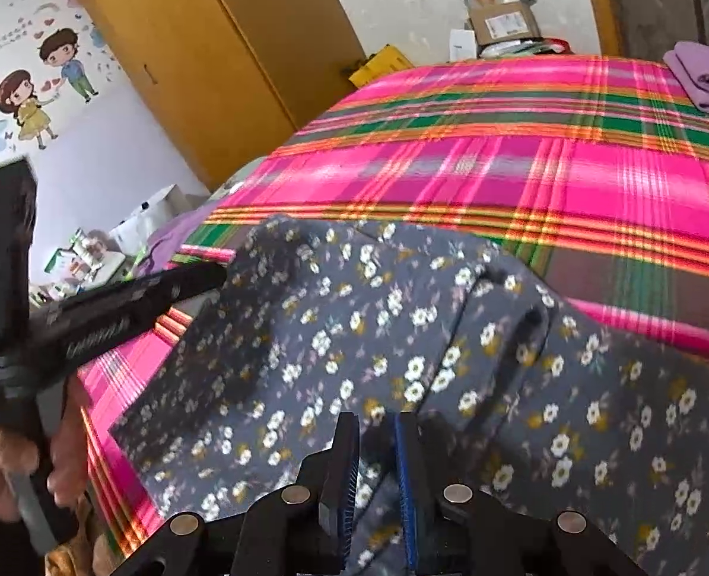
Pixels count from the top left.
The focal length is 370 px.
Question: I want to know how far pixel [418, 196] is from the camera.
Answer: ~26.9 centimetres

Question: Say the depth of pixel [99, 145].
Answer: ~130.3 centimetres

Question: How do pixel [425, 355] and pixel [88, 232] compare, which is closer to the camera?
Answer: Pixel [425, 355]

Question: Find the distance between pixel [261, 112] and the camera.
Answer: ~115.2 centimetres

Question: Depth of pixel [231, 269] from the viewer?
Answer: ~25.5 centimetres

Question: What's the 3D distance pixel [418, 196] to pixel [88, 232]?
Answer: ~167.1 centimetres

